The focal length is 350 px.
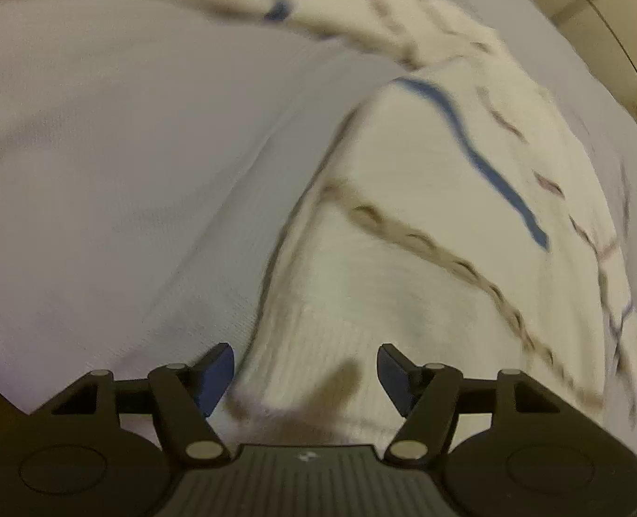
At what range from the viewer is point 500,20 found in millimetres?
457

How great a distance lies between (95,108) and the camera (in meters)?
0.149

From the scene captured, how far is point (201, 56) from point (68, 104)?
91 millimetres

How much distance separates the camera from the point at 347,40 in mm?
260

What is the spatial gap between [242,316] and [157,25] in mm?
204

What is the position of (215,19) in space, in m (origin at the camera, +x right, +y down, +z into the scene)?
(-0.075, -0.176, 0.199)

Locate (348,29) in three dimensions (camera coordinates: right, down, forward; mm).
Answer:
(28, -208, 260)

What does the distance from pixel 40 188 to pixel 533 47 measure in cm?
79.9

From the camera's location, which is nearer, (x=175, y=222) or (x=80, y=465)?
(x=80, y=465)

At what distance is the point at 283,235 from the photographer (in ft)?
0.601

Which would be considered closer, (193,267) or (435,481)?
(435,481)

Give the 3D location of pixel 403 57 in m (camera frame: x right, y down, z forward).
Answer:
(0.083, -0.195, 0.286)

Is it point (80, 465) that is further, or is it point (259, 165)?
point (259, 165)

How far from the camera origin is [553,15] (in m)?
1.271

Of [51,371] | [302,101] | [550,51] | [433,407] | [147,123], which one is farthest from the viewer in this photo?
[550,51]

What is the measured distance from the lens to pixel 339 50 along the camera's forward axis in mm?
251

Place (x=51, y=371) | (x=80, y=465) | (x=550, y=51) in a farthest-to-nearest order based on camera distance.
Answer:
(x=550, y=51) > (x=51, y=371) > (x=80, y=465)

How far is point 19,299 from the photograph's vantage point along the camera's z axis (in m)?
0.117

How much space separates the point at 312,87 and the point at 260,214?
110 millimetres

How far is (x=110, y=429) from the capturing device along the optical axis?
5.6 cm

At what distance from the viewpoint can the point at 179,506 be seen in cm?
4.1

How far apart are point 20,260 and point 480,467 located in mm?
192

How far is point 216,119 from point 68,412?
170mm
